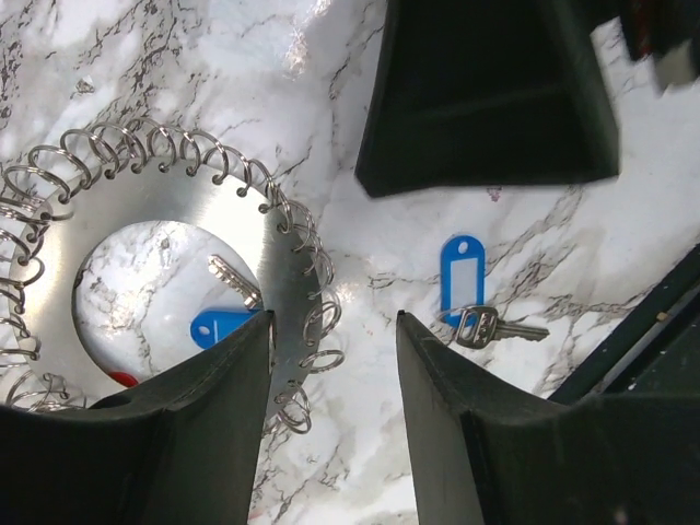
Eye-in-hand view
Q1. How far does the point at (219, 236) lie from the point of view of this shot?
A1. 19.4 cm.

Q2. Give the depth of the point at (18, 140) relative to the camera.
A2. 17.4 cm.

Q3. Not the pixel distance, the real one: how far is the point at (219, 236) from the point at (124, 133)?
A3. 5.7 cm.

